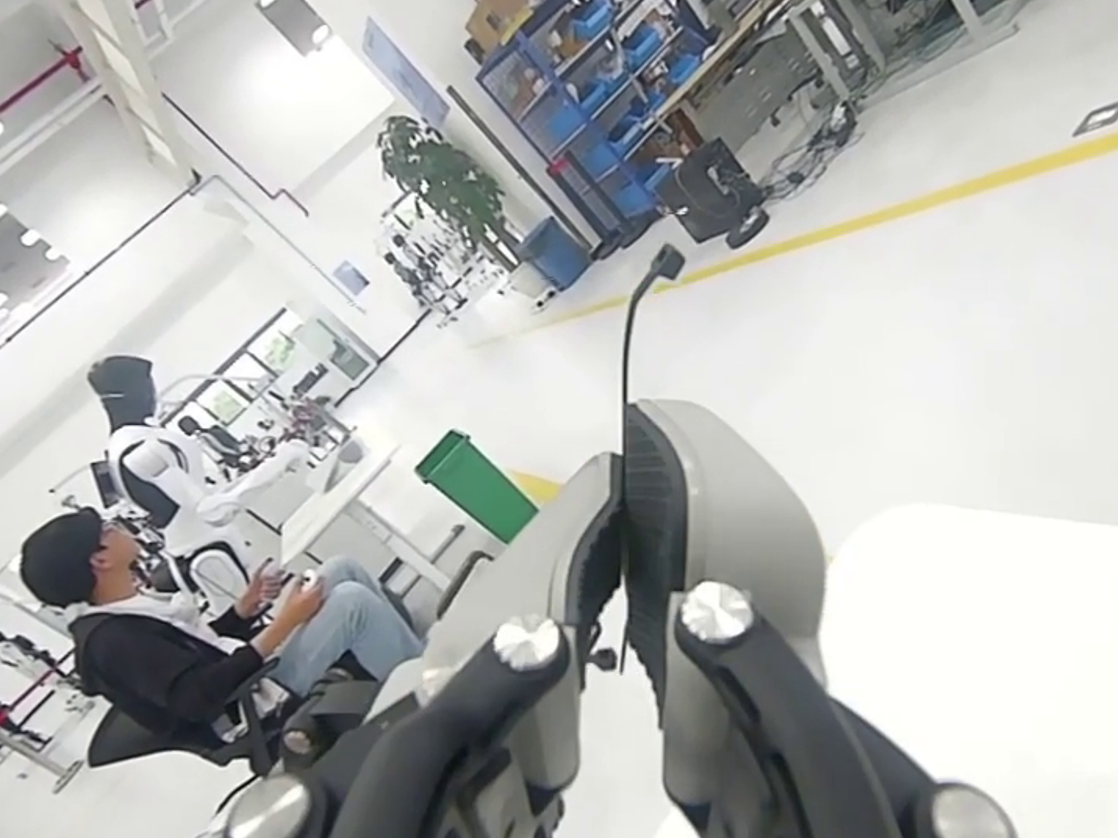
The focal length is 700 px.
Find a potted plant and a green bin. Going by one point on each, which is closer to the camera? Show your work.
Potted plant: at (416, 158), depth ~ 505.3 cm
Green bin: at (452, 468), depth ~ 262.7 cm
Comparison: 262.7 < 505.3
Closer: green bin
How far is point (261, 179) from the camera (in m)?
6.091
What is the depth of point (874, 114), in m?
3.495
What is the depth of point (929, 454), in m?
1.588
